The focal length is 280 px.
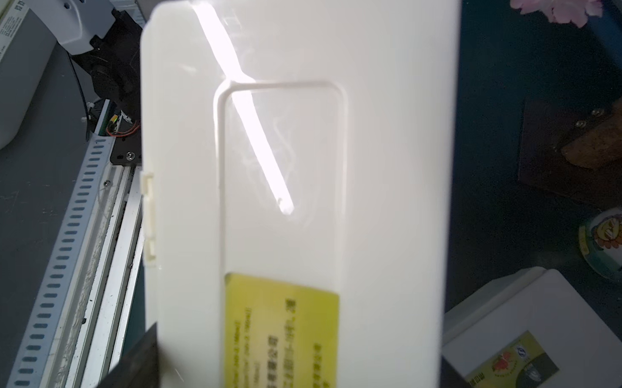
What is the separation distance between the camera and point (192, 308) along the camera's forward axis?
74mm

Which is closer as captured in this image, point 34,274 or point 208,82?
point 208,82

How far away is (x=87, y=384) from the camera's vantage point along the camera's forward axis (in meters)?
0.306

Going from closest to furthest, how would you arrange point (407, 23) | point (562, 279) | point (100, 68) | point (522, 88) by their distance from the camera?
1. point (407, 23)
2. point (562, 279)
3. point (100, 68)
4. point (522, 88)

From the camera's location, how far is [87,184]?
0.398m

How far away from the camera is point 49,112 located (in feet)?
1.464

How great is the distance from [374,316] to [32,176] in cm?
56.8

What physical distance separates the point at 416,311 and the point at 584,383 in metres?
0.293

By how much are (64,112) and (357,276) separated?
1.998 ft

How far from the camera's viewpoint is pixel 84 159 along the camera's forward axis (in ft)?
1.356

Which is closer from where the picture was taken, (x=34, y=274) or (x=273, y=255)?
(x=273, y=255)

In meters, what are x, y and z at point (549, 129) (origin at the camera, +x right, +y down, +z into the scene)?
(0.345, -0.091, 0.468)

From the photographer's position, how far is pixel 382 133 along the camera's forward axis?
0.213 ft

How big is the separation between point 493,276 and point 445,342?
156 millimetres

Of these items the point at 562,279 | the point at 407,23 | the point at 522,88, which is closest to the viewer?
the point at 407,23

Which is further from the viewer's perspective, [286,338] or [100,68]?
[100,68]

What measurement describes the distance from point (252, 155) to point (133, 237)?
0.398 meters

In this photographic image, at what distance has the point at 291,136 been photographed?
6.7cm

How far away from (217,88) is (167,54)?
17mm

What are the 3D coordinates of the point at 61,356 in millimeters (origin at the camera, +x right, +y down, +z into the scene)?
(-300, 182, 312)

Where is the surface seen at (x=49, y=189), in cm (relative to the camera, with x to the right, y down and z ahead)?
(-40.8, -0.6, 39.1)

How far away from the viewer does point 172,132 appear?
0.069m

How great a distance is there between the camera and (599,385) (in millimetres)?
263
